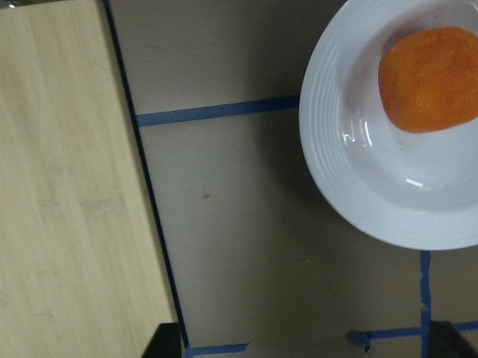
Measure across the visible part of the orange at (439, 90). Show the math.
Actual size ~ 6.5 cm
Edge pixels: (426, 30), (447, 127)
Size in pixels = sqrt((447 - 426)**2 + (127 - 30)**2) = 99 px
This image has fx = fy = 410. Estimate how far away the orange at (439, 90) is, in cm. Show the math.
Depth = focal length * actual size / size in pixels = 410 * 6.5 / 99 = 26.9 cm
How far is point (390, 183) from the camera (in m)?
0.335
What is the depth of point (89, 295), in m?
0.379
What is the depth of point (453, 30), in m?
0.261
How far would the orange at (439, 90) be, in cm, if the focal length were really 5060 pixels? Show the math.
Depth = focal length * actual size / size in pixels = 5060 * 6.5 / 99 = 332.2 cm
